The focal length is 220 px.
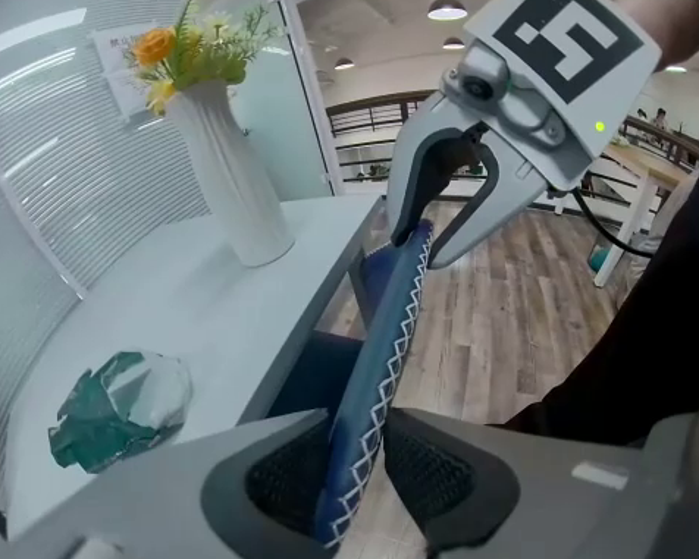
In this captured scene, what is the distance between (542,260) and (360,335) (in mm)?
1268

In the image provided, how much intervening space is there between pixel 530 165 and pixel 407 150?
8.1 centimetres

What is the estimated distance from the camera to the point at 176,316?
0.892 feet

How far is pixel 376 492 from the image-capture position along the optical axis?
1.813ft

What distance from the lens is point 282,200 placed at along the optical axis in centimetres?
247.5

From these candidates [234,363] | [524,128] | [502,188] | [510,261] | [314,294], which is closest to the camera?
[524,128]

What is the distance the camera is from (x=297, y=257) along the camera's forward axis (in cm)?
30.3

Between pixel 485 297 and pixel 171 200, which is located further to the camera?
pixel 485 297

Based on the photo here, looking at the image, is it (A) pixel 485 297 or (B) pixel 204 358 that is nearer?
(B) pixel 204 358

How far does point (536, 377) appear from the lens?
695mm

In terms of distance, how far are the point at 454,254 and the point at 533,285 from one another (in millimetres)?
1326

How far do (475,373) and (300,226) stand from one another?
88.2 centimetres

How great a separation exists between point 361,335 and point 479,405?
62.0 centimetres

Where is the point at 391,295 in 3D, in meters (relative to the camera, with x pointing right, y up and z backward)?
(0.025, -0.009, -0.129)

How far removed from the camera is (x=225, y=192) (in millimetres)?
239

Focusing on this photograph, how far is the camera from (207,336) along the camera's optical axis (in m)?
0.23

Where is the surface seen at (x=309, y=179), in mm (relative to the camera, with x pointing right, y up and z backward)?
(-420, 1049, -2222)

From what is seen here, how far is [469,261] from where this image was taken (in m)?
1.30

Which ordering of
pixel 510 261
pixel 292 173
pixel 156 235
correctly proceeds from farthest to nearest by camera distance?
1. pixel 292 173
2. pixel 510 261
3. pixel 156 235

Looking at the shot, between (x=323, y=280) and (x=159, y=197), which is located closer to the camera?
(x=323, y=280)

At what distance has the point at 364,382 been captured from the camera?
101 mm

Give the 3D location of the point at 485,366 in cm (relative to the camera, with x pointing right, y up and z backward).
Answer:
(58.2, -36.0, -80.4)

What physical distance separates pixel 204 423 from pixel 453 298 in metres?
1.19
